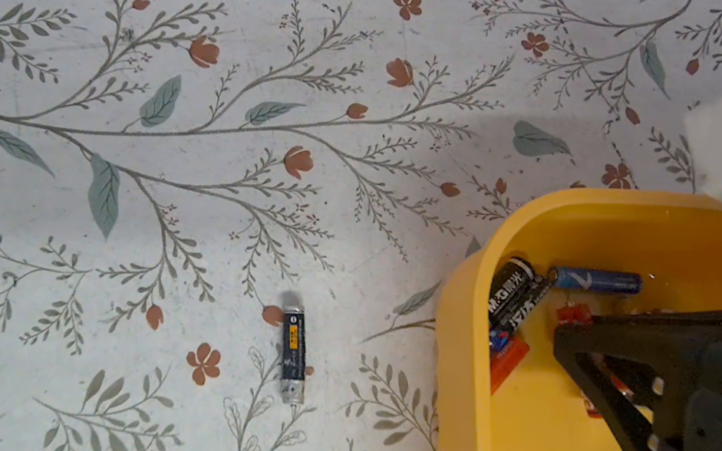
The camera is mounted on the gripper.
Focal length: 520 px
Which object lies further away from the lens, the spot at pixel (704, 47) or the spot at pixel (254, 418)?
The spot at pixel (704, 47).
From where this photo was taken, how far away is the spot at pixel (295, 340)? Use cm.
Approximately 23.5 cm.
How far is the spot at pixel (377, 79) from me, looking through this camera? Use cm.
Approximately 28.3 cm.
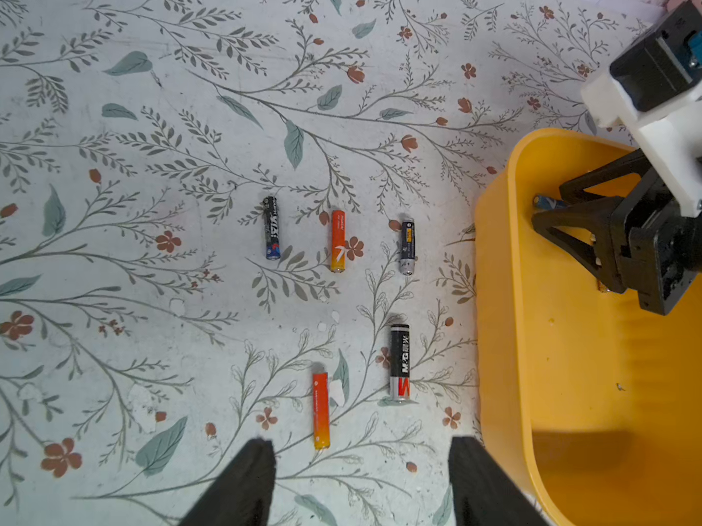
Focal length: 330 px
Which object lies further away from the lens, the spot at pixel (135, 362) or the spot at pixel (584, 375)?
The spot at pixel (584, 375).
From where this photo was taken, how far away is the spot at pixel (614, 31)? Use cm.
Approximately 37.0 cm.
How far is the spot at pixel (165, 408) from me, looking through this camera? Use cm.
Approximately 20.6 cm.
